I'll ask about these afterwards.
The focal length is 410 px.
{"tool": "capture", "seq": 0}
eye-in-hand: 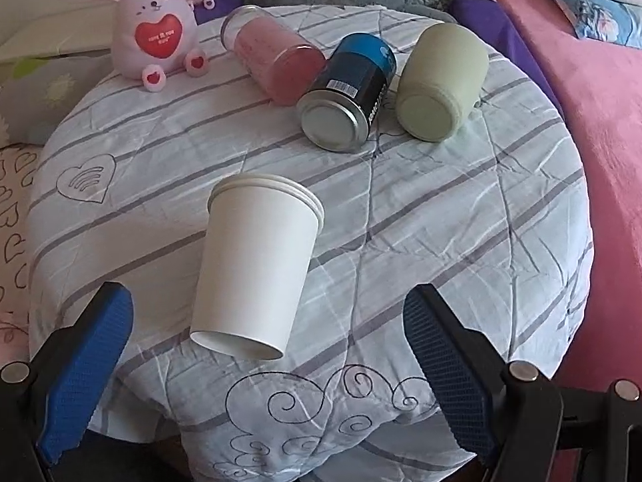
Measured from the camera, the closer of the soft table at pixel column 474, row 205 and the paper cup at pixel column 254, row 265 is the paper cup.
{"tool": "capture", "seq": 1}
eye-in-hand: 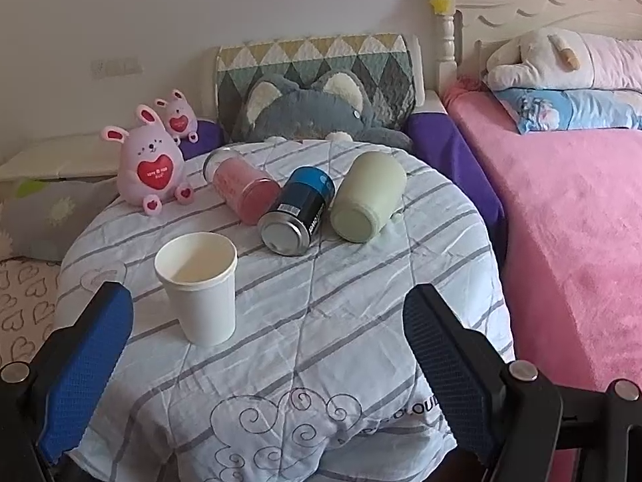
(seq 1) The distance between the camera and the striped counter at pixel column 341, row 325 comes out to 14 inches.
